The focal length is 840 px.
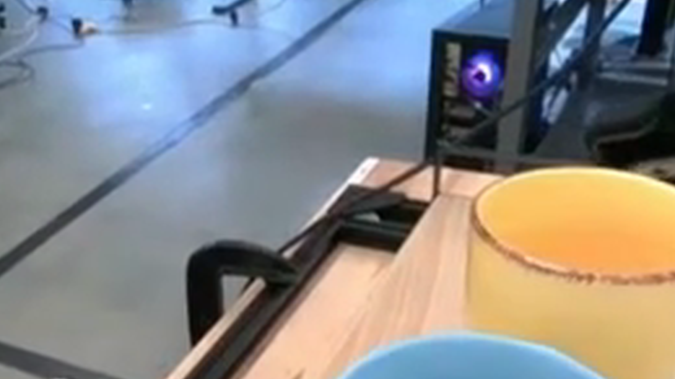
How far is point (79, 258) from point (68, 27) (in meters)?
2.531

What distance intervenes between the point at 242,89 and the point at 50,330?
1.842m

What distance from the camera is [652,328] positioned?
11.81 inches

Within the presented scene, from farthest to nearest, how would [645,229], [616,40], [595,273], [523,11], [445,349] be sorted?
[616,40]
[523,11]
[645,229]
[595,273]
[445,349]

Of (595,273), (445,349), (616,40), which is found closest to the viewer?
(445,349)

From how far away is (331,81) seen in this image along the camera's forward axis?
3772 millimetres

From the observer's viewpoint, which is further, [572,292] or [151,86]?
[151,86]

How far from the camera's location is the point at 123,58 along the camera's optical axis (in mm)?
4094

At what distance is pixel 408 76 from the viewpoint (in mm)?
3819

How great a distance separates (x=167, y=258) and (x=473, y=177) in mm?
1619

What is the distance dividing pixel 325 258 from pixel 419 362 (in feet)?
1.710

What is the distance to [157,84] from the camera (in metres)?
3.769

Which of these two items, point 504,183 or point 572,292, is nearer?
point 572,292

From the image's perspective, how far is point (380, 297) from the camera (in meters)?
0.468

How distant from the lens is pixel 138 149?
310.8cm

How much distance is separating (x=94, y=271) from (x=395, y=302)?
2010 mm

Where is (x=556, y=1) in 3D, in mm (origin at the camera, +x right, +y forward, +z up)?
(536, 2329, 466)

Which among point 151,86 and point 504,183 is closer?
point 504,183

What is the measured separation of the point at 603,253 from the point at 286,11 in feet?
14.975

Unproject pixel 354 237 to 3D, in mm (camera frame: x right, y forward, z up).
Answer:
(13, 810, -46)

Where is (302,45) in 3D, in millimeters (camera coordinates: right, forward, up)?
(-192, 4255, 693)

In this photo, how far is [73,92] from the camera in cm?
368.1

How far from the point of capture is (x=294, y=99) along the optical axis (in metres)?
3.579
